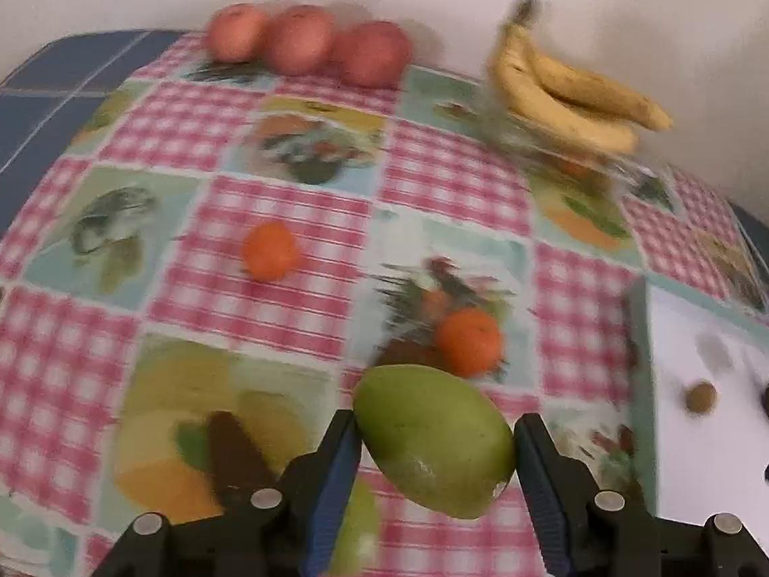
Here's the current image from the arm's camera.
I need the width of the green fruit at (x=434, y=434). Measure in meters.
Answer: around 0.048 meters
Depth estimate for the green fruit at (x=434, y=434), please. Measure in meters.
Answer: around 0.101 meters
